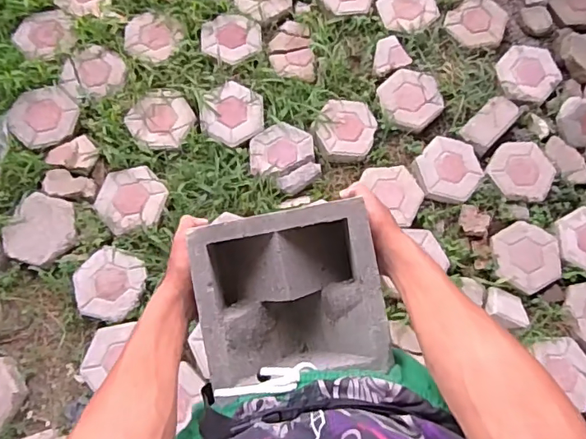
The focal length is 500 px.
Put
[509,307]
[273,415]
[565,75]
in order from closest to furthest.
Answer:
[273,415]
[509,307]
[565,75]

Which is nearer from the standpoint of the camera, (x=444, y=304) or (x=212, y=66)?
(x=444, y=304)

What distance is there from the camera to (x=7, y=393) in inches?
51.54

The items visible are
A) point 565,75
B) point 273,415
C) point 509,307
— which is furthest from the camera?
point 565,75

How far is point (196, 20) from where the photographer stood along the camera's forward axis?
1587mm

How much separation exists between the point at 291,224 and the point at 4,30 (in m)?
1.468

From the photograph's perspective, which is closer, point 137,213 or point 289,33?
point 137,213

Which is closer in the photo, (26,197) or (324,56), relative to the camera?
(26,197)

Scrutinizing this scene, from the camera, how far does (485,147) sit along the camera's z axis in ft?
4.930

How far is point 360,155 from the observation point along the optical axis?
1508 millimetres

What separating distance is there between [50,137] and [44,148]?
0.121 feet

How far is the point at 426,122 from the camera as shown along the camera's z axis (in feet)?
5.049

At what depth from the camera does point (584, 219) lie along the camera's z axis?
1.441 metres

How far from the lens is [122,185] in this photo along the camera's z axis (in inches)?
58.17

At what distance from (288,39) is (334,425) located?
56.79 inches

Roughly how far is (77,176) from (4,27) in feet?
1.786

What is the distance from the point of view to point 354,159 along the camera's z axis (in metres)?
1.506

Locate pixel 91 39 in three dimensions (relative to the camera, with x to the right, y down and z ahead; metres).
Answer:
(-0.624, -0.565, 1.568)

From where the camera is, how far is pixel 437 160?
1.475m

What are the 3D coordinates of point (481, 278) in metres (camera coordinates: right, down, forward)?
(0.551, 0.169, 1.422)

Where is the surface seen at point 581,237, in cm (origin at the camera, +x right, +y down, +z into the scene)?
(85.6, 5.1, 143.0)

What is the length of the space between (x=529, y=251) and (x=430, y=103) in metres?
0.538

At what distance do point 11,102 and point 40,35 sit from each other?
234 millimetres
